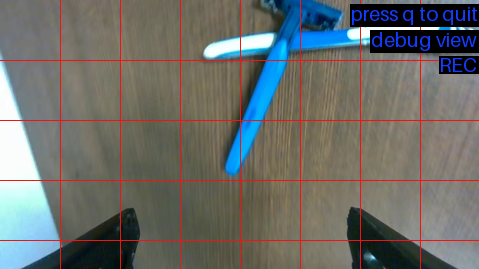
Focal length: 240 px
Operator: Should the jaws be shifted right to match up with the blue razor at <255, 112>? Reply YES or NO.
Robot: YES.
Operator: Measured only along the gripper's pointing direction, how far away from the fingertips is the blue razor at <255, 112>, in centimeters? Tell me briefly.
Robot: Around 6.6 centimeters forward.
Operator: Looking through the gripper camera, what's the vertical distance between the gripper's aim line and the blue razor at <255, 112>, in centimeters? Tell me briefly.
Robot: Moving 2.2 centimeters up aligns it.
